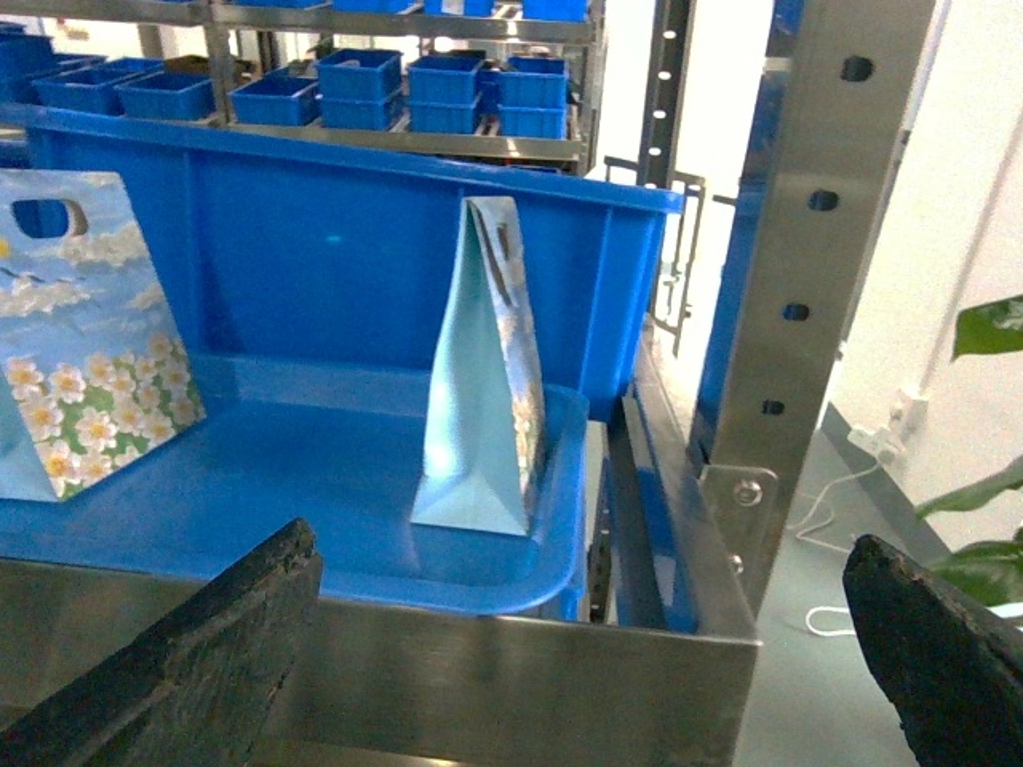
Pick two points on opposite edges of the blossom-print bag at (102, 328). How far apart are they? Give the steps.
Real size: about 16.9 cm
Edge pixels: (102, 173), (102, 480)
Apparent size = 480 - 173 = 307 px
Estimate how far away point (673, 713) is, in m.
0.223
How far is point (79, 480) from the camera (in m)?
0.311
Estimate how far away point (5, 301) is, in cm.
28.7
